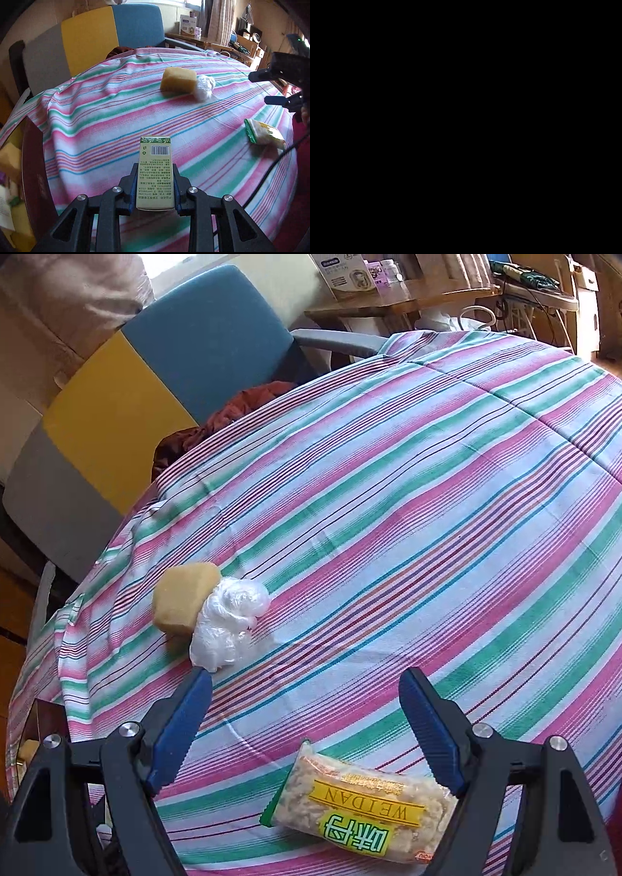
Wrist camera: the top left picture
Judging by the image, how wide do you think the green carton box seen at (155, 170) is in meters?
approx. 0.028 m
please estimate depth for the crumpled white plastic bag seen at (205, 87)
In meters, please.
approx. 0.187 m
What is the depth value of the green carton box seen at (155, 170) in meters?
approx. 0.093 m
farther from camera: the wooden desk seen at (193, 38) or the yellow sponge seen at (178, 79)?
the wooden desk
